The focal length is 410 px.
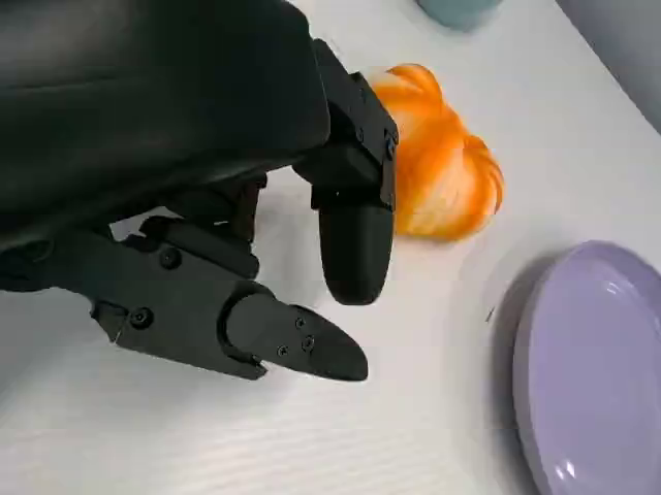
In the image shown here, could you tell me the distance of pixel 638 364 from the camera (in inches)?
11.24

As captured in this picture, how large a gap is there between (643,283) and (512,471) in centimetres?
17.4

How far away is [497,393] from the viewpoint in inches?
8.95

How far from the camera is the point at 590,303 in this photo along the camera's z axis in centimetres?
27.4

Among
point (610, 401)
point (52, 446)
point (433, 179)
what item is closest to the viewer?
point (52, 446)

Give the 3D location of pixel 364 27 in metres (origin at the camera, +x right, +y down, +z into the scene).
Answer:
(0.018, -0.140, 0.253)

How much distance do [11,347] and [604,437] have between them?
32.0 cm

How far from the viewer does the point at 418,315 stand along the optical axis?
218mm

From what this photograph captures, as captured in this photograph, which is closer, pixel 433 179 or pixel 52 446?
pixel 52 446

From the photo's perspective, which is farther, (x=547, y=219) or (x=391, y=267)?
(x=547, y=219)

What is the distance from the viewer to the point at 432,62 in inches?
10.71

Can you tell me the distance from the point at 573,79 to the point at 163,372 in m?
0.39

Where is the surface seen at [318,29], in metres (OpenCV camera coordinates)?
(-0.010, -0.129, 0.236)

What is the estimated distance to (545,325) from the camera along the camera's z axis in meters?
0.25

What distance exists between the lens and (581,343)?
0.862 feet

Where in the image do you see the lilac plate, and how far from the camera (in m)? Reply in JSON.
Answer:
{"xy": [600, 372], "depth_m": 0.266}

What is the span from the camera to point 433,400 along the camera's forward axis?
0.21 meters

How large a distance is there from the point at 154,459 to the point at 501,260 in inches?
8.37
